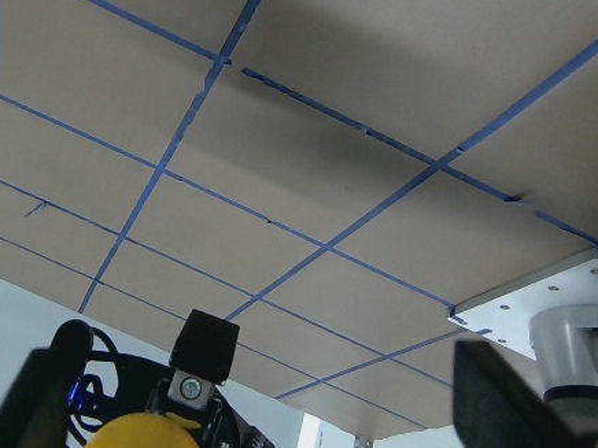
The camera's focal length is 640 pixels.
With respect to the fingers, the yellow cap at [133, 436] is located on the left.
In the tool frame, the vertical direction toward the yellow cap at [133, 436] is down.
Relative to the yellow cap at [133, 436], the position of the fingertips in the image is higher.
